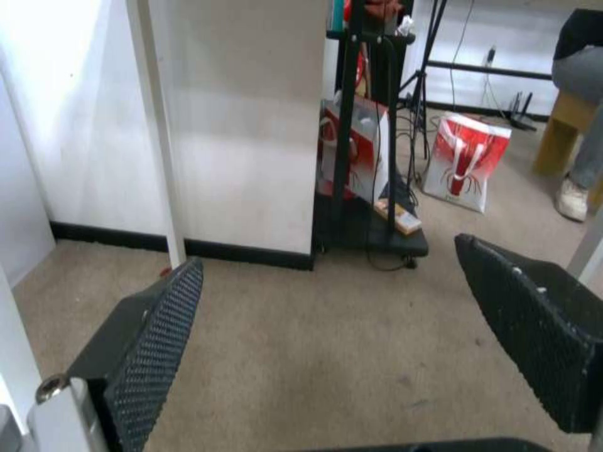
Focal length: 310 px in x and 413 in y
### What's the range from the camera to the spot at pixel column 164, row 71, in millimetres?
807 millimetres

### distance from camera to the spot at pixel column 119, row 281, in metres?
0.933 metres

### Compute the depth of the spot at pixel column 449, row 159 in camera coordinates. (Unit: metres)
1.415 metres

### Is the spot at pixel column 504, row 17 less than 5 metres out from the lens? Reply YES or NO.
YES

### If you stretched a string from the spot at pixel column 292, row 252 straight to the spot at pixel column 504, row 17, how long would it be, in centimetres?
261.0 centimetres

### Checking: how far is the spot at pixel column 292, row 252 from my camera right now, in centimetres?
102.2 centimetres

